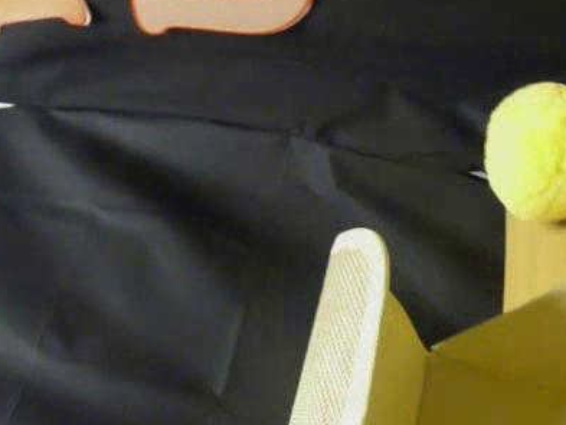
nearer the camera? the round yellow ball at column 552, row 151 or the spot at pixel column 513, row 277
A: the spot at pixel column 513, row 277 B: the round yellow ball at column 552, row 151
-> B
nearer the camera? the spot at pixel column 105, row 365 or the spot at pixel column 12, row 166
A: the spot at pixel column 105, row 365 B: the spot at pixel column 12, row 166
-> A
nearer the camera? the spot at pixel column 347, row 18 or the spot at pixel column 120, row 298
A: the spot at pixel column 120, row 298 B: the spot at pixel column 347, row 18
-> B
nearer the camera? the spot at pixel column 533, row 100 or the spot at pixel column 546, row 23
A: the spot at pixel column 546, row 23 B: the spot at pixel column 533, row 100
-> B
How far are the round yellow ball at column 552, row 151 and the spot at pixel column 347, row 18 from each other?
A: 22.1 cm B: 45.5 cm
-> B
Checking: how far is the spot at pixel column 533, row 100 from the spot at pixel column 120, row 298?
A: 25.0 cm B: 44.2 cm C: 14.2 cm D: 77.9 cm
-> D
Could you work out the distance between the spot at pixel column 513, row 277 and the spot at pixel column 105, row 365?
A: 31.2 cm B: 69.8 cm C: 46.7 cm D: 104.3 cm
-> B
